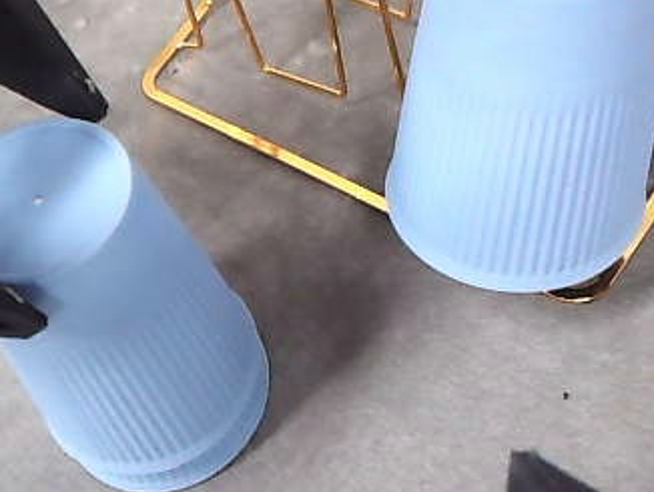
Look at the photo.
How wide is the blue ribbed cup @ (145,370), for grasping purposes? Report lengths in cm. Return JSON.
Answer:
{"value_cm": 6.5}
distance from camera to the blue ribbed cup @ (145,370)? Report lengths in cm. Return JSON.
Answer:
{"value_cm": 26.6}
